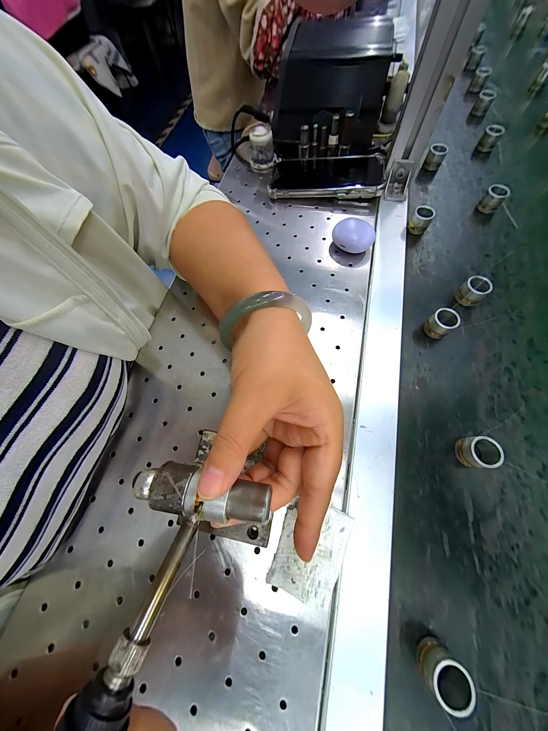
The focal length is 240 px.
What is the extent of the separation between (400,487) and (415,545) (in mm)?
42

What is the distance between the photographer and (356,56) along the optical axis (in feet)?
1.014

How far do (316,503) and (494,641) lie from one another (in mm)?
182

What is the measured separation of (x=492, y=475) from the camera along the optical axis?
0.211m

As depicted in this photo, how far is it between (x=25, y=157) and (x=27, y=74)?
0.052 m

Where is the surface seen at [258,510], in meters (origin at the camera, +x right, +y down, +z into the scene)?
(-0.008, 0.077, 0.125)

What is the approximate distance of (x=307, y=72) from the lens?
0.332m

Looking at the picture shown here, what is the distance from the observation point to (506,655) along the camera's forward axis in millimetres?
167

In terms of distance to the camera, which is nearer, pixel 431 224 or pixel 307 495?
pixel 307 495

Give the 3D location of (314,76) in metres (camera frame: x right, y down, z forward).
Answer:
(0.057, -0.408, 0.333)

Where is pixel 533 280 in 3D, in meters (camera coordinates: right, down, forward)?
(0.314, -0.103, 0.285)

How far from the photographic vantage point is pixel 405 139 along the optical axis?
30.2 centimetres

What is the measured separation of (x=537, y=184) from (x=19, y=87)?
1.840ft

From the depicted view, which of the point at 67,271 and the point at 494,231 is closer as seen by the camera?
the point at 67,271

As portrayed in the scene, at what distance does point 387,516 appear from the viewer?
0.649 ft

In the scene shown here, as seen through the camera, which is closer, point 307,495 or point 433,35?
point 307,495

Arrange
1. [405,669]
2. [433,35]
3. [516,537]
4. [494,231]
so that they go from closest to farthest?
[405,669] < [516,537] < [433,35] < [494,231]

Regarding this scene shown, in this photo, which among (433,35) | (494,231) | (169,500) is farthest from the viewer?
(494,231)

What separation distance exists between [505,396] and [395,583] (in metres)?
0.203

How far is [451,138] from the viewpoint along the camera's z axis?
1.263 feet

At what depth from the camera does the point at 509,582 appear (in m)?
0.182

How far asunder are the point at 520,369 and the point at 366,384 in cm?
16.3

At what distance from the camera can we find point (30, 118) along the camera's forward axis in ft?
0.422
